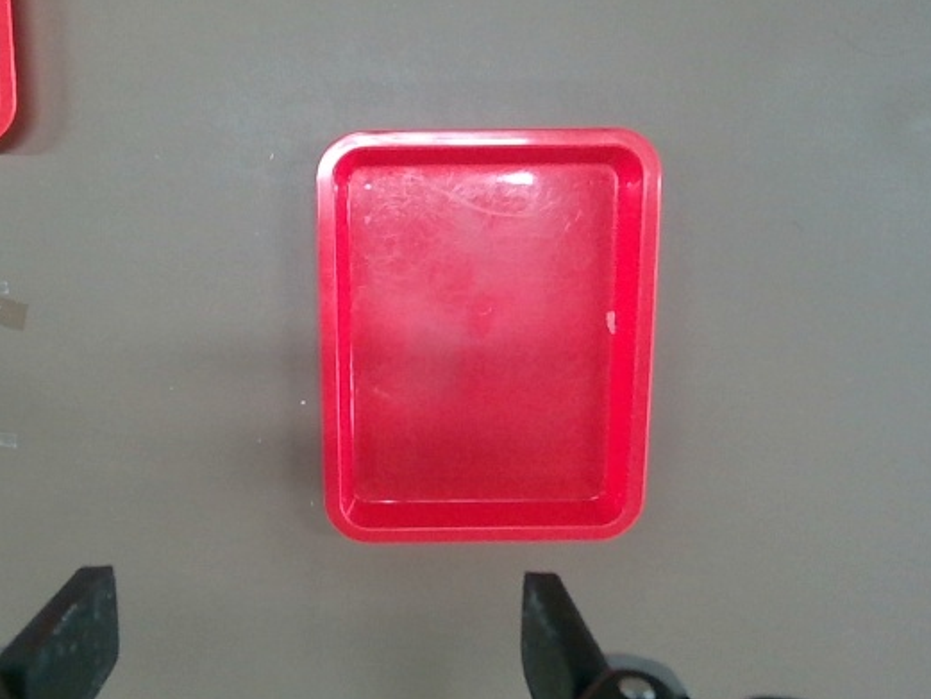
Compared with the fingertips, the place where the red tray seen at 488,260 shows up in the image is higher.
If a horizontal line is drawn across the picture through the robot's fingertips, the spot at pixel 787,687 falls below it.
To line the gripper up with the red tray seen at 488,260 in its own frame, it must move 74 mm up.
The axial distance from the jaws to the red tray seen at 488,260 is 412 mm.
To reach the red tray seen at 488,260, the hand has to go right.
